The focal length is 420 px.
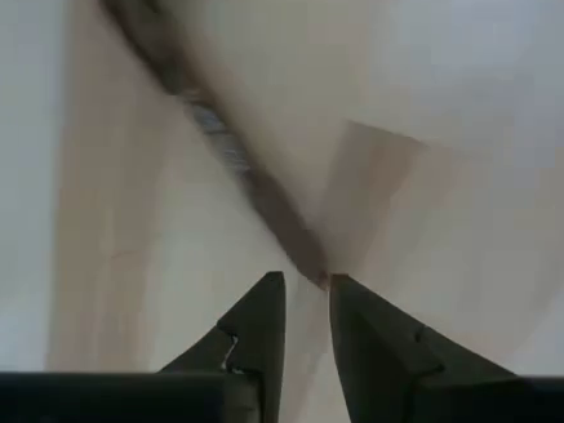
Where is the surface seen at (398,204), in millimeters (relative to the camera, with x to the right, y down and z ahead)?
(39, -2, 142)

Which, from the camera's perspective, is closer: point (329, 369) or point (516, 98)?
point (516, 98)

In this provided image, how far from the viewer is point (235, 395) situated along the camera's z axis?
0.125 ft

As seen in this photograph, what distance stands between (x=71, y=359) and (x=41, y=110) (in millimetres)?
109

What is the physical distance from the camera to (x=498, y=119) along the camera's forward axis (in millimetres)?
129

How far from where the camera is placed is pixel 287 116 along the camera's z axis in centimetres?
13.3

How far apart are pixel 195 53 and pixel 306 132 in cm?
4.2

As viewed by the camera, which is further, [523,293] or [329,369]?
[329,369]

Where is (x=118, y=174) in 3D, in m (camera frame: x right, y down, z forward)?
(-0.057, -0.013, 0.144)

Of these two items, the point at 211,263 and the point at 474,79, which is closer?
the point at 474,79

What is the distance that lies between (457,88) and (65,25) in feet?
0.396

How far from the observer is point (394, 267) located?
0.151 meters

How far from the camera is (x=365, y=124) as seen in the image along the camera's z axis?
0.132 meters

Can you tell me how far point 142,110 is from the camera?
0.442ft

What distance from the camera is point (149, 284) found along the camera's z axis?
16.1cm

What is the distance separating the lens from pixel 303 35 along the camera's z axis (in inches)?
4.86

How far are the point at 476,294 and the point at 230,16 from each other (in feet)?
0.414

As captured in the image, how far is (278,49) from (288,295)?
87 millimetres

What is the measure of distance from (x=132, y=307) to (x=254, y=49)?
4.32 inches

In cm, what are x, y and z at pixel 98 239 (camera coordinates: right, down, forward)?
(-6.9, 1.0, 15.5)

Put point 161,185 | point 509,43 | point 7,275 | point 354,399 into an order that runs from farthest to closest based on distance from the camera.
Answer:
point 7,275, point 161,185, point 509,43, point 354,399

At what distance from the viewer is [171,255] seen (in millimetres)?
155

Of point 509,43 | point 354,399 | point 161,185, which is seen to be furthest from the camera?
point 161,185
